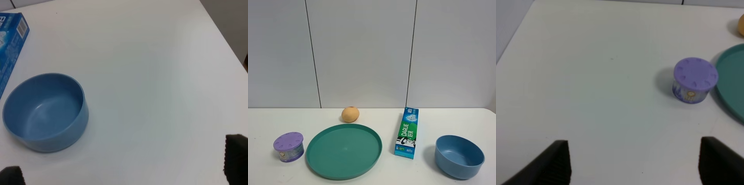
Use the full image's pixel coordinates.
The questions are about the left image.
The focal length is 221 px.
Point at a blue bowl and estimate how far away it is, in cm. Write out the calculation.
Pixel: (43, 111)
Edges: (35, 76), (55, 151)
Apparent size = √((55 - 35)² + (151 - 76)²) = 78 px
Real size ≈ 13.1 cm
Depth = focal length · real size / apparent size = 221 · 13.1 / 78 = 37.1 cm
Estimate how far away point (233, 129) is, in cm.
37.0
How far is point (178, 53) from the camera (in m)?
0.471
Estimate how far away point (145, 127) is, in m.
0.377
